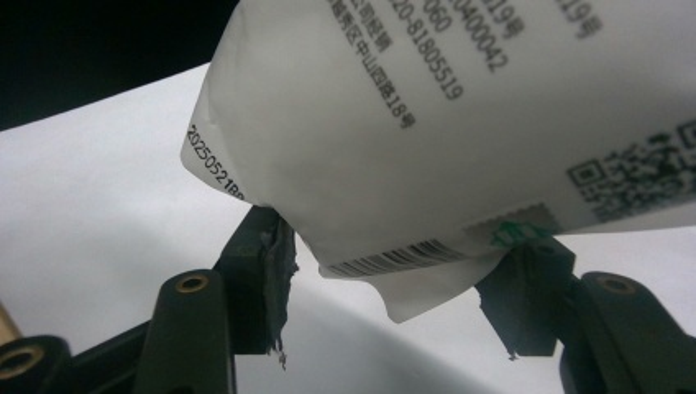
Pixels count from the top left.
[request] Can the camera see the pouch right now? (yes/no)
[reply] yes
